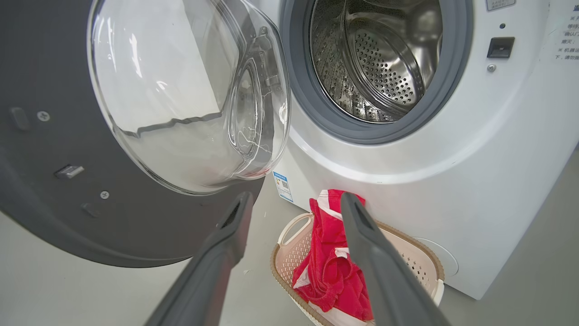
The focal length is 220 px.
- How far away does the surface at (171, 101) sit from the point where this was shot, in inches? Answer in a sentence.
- The depth at the surface at (171, 101) is 9.8 in.
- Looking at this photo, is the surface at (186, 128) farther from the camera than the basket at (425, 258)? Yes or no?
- No
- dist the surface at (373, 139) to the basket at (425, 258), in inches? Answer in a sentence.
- Measured point to point, the surface at (373, 139) and the basket at (425, 258) are 10.1 in apart.
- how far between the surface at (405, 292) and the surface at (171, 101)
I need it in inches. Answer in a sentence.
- Measured in 3D, the distance from the surface at (405, 292) to the surface at (171, 101) is 10.9 in.
